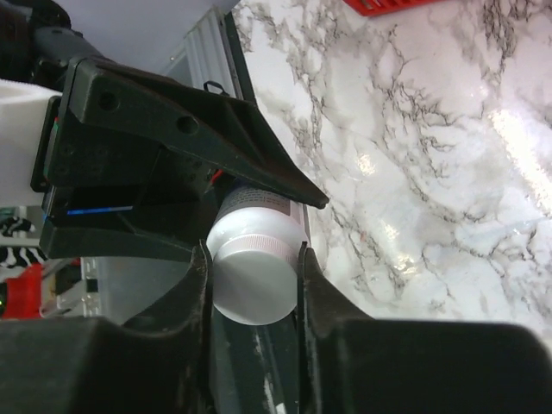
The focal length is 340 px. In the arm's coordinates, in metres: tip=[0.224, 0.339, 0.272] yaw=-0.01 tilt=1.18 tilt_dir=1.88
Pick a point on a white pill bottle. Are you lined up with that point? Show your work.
White pill bottle: pixel (260, 232)
Where the gripper would land if it went straight down: (264, 253)
Error right in the image ≈ 0.003 m
Error up in the image ≈ 0.008 m
Image right, in the arm's axes = (cos(yaw), sin(yaw)) = (cos(-0.01), sin(-0.01)) = (1.000, -0.010)
Image up, in the arm's axes = (-sin(yaw), cos(yaw)) = (0.010, 1.000)
Move = error right × image right + error up × image up = 0.003 × (1.000, -0.010) + 0.008 × (0.010, 1.000) = (0.003, 0.008) m
New position = tip + move = (0.224, 0.339) + (0.003, 0.008) = (0.227, 0.347) m
Distance to move = √(0.003² + 0.008²) = 0.009 m
Lined up (within 0.02 m)? 0.009 < 0.02, so yes
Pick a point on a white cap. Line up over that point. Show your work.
White cap: pixel (254, 265)
Where the gripper would land if it went straight down: (264, 253)
Error right in the image ≈ 0.005 m (as if seen from straight overhead; perspective puts the point's pixel left of the landing spot)
Error up in the image ≈ -0.006 m
Image right, in the arm's axes = (cos(yaw), sin(yaw)) = (cos(-0.01), sin(-0.01)) = (1.000, -0.010)
Image up, in the arm's axes = (-sin(yaw), cos(yaw)) = (0.010, 1.000)
Move = error right × image right + error up × image up = 0.005 × (1.000, -0.010) + (-0.006) × (0.010, 1.000) = (0.005, -0.006) m
New position = tip + move = (0.224, 0.339) + (0.005, -0.006) = (0.229, 0.333) m
Distance to move = √(0.005² + (-0.006)²) = 0.008 m
Lined up before moving (within 0.02 m)? 0.008 < 0.02, so yes
